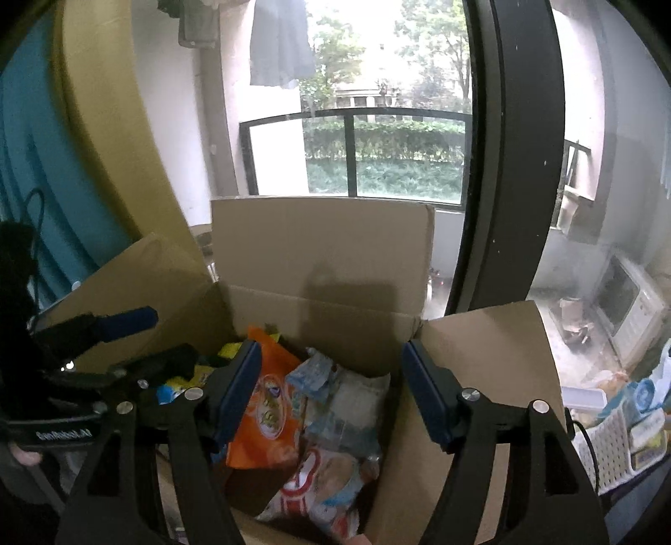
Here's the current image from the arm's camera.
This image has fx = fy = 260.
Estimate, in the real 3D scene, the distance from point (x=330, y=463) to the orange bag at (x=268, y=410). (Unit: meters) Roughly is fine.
Estimated: 0.08m.
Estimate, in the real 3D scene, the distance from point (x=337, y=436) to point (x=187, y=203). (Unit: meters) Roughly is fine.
Estimated: 1.66m.
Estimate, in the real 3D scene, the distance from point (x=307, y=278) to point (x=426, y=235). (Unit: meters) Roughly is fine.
Estimated: 0.13m.
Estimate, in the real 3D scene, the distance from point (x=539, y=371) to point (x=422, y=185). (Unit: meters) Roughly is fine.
Estimated: 1.61m.
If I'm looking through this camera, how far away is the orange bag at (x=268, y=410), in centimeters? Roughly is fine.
Maybe 23cm.
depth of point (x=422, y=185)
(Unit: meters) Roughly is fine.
Its depth is about 1.53m.
